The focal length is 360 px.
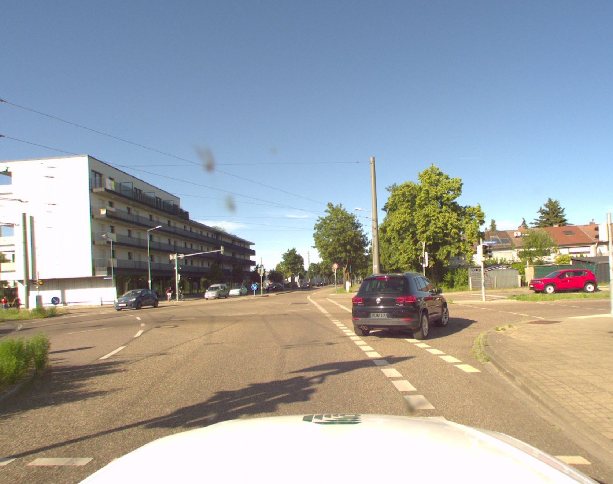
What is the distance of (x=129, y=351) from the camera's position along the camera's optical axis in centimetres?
795

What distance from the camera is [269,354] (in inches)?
283

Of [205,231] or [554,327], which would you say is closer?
[554,327]

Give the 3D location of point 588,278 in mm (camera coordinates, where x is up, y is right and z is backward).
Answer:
(-2373, 18778, -22435)

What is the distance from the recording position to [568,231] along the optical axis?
5056cm

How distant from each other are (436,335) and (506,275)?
78.2 ft

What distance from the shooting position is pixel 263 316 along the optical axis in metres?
15.1

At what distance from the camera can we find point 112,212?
139 ft

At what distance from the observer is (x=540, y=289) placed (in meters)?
23.1

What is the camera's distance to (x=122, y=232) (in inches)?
1821

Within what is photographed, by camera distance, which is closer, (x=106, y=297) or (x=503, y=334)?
(x=503, y=334)

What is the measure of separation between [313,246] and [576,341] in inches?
1797

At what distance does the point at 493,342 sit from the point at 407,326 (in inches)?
71.3

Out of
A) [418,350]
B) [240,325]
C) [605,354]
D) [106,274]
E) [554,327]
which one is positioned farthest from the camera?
[106,274]

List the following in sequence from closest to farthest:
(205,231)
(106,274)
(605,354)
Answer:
1. (605,354)
2. (106,274)
3. (205,231)

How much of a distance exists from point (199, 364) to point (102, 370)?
1623mm

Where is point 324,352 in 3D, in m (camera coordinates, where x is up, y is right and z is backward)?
(-2.27, 0.38, -7.15)

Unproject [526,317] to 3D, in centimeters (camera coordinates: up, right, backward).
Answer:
(-250, 741, -1131)

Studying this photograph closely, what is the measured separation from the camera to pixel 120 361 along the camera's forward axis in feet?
22.9

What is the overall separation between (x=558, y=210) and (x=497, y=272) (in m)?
52.0

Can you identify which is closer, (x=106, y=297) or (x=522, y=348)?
(x=522, y=348)

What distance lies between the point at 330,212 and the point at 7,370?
48.1 metres

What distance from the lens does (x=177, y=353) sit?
760cm
